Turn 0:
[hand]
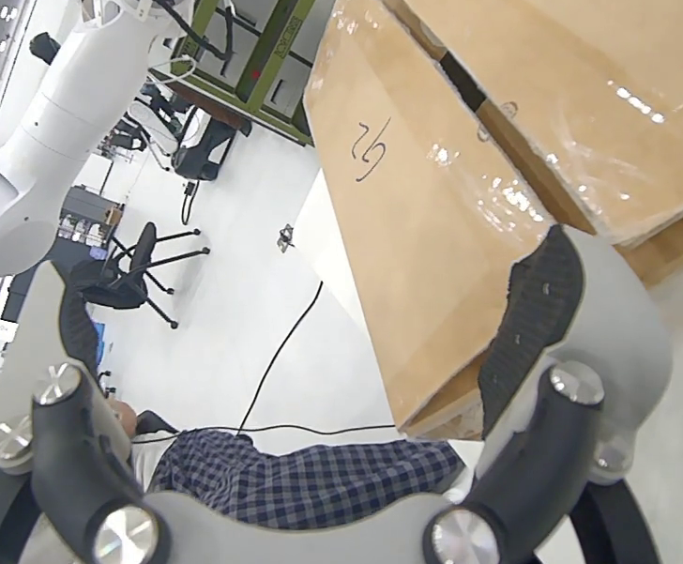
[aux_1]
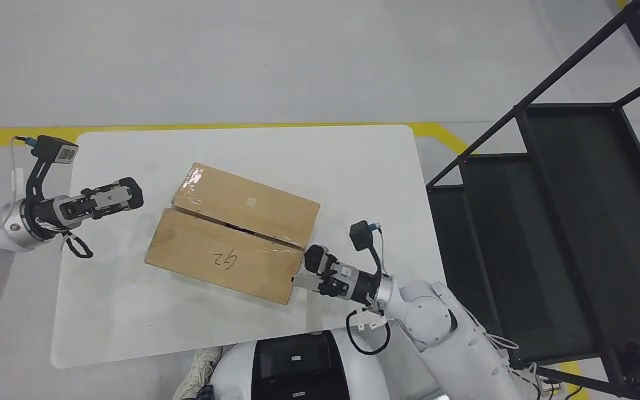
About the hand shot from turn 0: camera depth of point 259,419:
189.9 centimetres.
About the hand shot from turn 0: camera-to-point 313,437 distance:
157.7 centimetres.
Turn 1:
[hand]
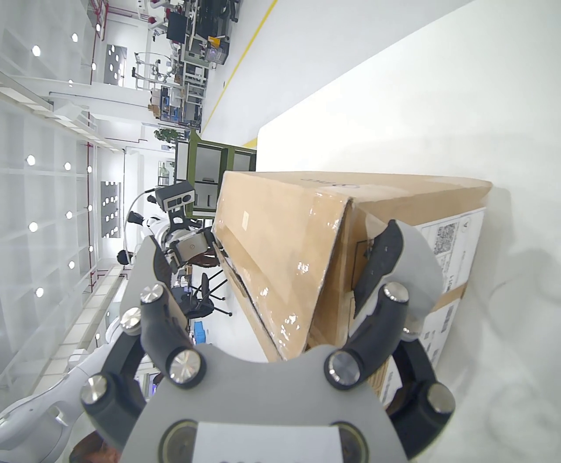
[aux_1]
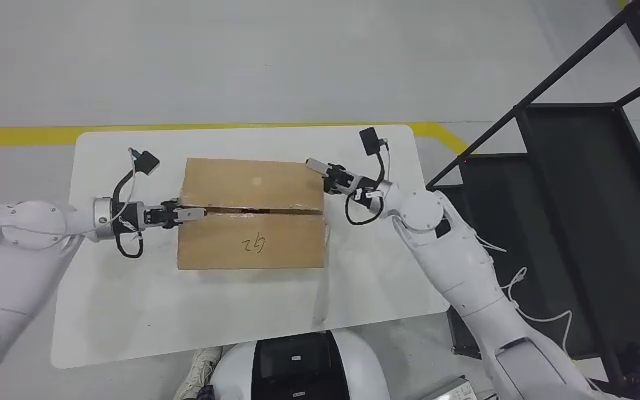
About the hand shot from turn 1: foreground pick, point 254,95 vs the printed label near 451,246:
The printed label near 451,246.
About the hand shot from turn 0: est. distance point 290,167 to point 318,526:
198.7 centimetres.
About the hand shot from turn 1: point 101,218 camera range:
558.8 centimetres.
